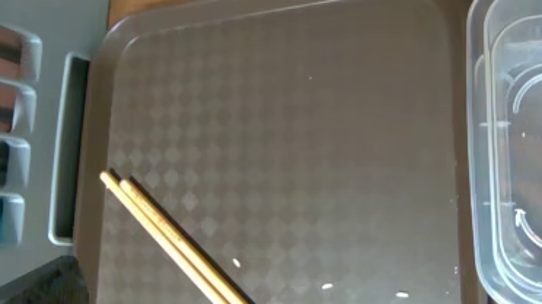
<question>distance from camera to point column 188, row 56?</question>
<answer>Approximately 37 cm.</answer>
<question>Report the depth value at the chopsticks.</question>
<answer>Depth: 34 cm.</answer>
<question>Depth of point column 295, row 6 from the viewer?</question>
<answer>Maybe 34 cm.</answer>
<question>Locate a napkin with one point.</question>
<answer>I can't tell, because I don't see any napkin.</answer>
